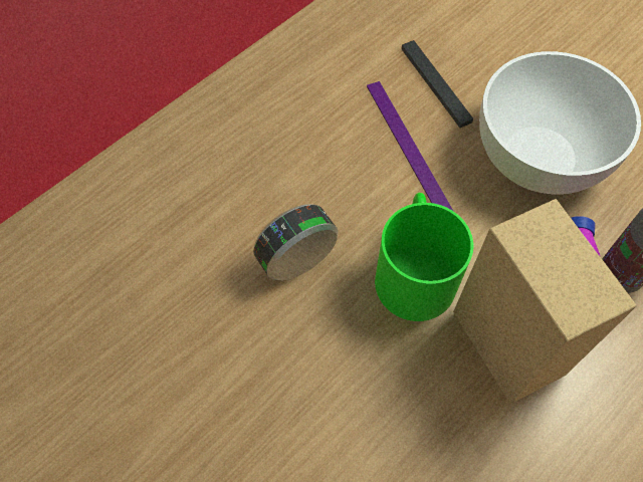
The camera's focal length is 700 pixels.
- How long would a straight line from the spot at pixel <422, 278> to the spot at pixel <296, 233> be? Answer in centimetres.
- Approx. 15.3 centimeters.
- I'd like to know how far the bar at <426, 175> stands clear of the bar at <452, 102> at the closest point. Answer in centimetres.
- Approx. 5.2 centimeters.
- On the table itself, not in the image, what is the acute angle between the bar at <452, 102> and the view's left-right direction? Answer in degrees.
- Approx. 63°.
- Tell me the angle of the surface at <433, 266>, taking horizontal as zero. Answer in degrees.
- Approx. 0°.
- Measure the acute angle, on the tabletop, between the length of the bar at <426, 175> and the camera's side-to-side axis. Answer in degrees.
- Approx. 68°.
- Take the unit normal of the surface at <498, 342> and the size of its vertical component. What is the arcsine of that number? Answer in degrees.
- Approx. 0°.
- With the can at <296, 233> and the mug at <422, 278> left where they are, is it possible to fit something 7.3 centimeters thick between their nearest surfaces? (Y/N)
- N.
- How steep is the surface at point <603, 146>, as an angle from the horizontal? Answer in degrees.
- Approx. 56°.
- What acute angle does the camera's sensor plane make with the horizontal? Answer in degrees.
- Approx. 28°.
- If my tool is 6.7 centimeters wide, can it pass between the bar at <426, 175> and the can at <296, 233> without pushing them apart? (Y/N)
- Y.
